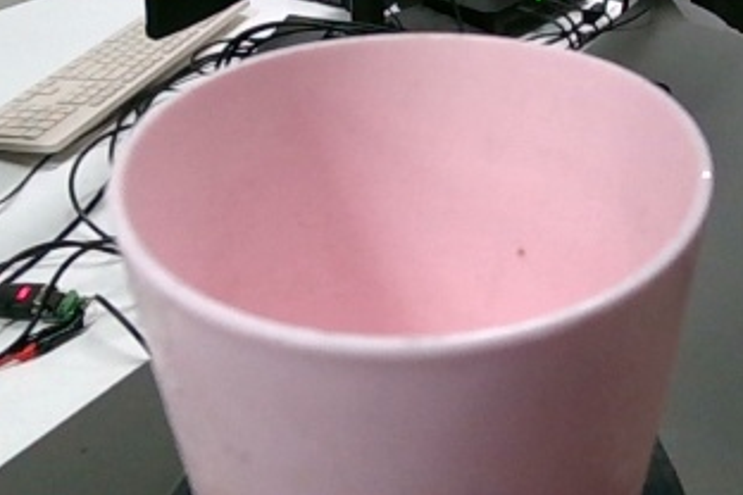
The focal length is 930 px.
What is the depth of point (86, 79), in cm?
106.3
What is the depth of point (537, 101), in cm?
13.6
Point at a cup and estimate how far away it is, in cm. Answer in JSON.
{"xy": [410, 251], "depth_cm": 14.7}
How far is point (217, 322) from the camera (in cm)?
8.2
